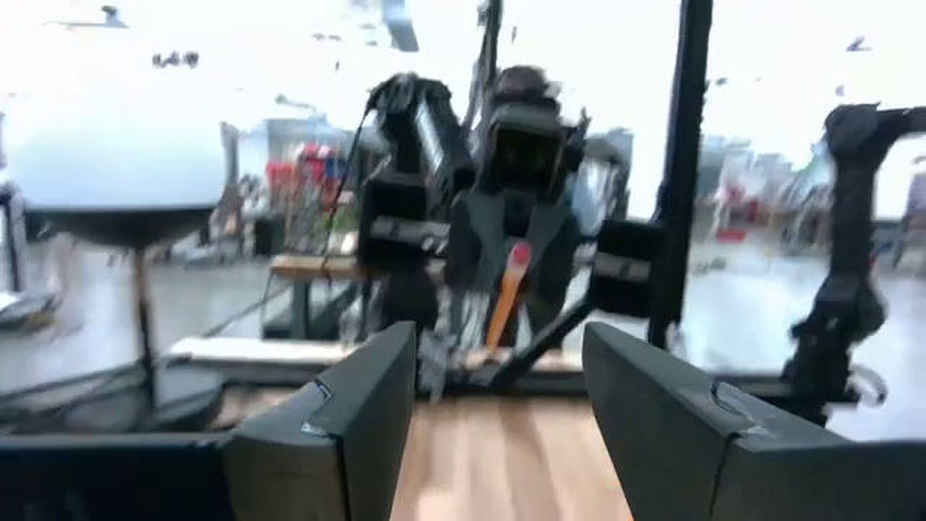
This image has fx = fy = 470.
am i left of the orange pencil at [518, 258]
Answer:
yes
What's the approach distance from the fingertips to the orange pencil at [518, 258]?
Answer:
Still 0.159 metres.
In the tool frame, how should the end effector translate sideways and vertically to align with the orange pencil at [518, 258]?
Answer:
Move the gripper 0.020 metres right and 0.034 metres down.
